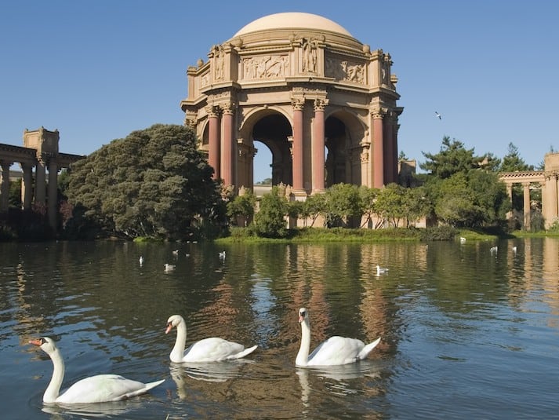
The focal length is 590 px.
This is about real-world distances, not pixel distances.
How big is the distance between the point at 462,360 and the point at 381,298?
6.00 meters

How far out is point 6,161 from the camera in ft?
191

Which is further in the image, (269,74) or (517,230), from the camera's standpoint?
(517,230)

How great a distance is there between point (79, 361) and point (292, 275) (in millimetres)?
11494

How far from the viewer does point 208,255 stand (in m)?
30.6

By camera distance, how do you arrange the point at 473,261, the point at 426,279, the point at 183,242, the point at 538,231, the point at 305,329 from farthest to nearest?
the point at 538,231 → the point at 183,242 → the point at 473,261 → the point at 426,279 → the point at 305,329

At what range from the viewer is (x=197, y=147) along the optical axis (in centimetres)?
5120

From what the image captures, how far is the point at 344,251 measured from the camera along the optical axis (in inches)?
1329

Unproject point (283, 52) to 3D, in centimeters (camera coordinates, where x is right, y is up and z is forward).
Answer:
(40, 1582, 5924)

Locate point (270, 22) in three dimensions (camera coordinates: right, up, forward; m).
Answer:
(-1.01, 20.43, 64.38)

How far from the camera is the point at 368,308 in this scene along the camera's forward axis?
13.4m

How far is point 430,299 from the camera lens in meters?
14.6

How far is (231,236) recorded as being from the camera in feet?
153

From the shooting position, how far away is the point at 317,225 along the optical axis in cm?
5330

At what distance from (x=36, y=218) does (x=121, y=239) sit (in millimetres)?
8984

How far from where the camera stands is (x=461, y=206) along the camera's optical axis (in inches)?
2049

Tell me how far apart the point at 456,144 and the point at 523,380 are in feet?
195

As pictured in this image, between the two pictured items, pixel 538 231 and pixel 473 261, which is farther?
pixel 538 231

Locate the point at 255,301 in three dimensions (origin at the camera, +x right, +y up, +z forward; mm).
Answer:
(-595, -2240, 14571)

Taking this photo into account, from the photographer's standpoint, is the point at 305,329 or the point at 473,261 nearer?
the point at 305,329

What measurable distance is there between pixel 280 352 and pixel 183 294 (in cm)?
688

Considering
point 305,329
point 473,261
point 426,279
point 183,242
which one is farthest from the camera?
point 183,242

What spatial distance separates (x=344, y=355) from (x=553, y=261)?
21.9 m
